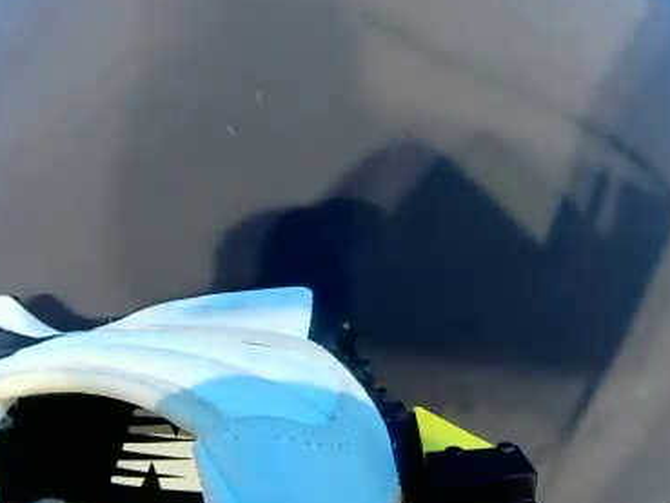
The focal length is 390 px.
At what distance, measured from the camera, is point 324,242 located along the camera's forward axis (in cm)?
17.8

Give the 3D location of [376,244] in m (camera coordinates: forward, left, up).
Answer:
(0.178, -0.019, 0.003)

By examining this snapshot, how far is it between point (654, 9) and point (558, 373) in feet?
1.049

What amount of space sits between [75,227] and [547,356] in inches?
10.46

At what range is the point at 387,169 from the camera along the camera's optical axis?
0.594 feet

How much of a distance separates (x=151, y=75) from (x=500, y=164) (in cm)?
19.9

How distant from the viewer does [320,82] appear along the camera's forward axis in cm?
18.4

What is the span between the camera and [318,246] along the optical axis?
0.584 ft

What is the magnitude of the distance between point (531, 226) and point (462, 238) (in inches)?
1.57

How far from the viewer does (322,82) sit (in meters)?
0.184

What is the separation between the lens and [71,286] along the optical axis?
17.6 cm

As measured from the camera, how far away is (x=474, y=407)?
0.565 feet

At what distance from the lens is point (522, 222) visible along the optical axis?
179 millimetres

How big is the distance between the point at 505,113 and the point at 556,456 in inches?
7.77

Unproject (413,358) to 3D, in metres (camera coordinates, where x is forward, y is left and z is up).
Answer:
(0.174, -0.036, -0.051)

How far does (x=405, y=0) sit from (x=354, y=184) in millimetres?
120

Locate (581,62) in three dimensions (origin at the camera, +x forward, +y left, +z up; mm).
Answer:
(187, -154, 125)

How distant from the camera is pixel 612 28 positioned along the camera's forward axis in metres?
0.190
